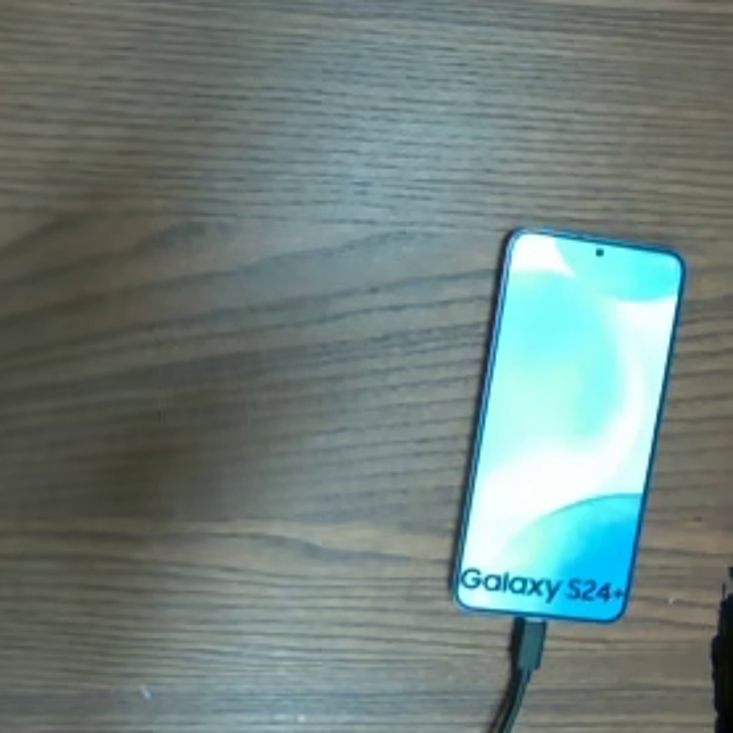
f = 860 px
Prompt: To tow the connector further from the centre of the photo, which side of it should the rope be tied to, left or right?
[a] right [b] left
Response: a

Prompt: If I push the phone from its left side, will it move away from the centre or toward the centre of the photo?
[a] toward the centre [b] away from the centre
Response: b

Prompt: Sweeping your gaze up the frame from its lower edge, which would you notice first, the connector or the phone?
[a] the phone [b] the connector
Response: b

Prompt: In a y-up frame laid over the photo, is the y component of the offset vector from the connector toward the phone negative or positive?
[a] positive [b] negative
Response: a

